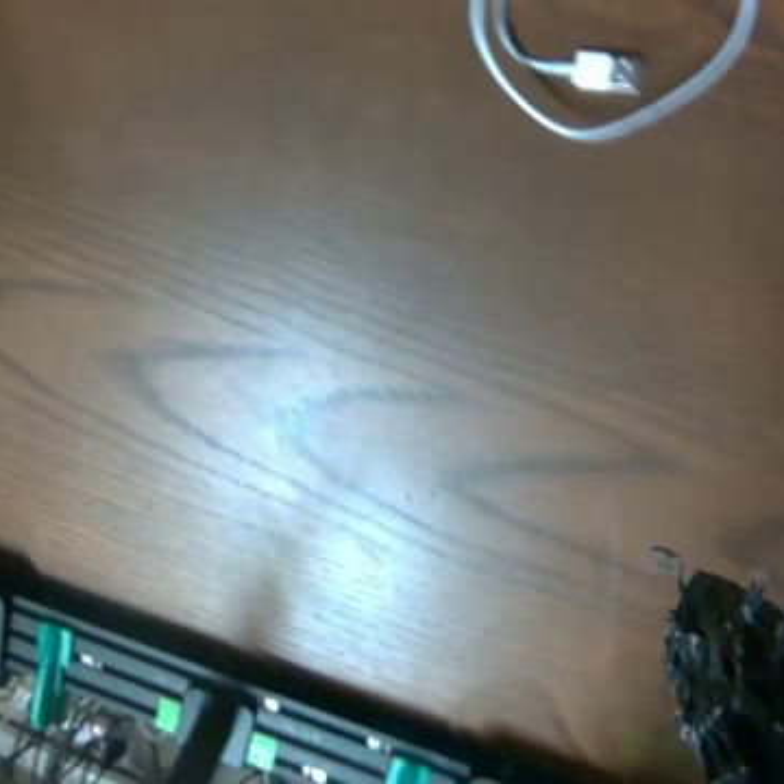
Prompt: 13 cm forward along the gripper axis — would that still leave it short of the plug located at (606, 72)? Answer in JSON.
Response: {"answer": true}

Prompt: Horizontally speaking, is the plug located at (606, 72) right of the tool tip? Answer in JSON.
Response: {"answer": true}

